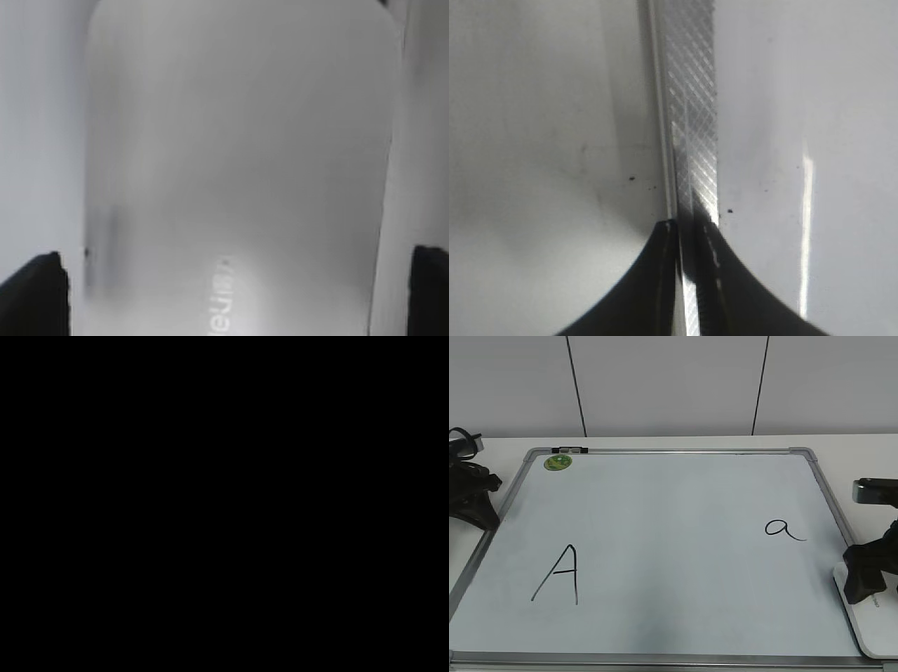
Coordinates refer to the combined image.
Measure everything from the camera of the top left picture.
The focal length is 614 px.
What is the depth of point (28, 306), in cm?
9.8
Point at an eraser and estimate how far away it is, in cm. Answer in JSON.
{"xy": [238, 224], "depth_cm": 13.6}
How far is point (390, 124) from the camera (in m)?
0.128
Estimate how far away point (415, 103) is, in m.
0.160
